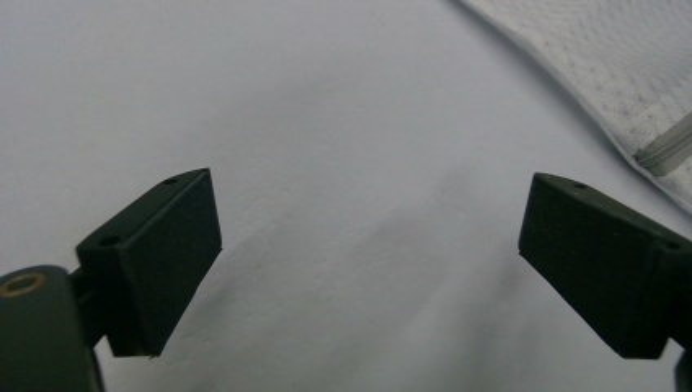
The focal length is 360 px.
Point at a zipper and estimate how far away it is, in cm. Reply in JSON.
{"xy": [666, 151], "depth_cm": 14.0}
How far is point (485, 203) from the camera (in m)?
0.131
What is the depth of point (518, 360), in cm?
11.0
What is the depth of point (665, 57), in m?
0.167
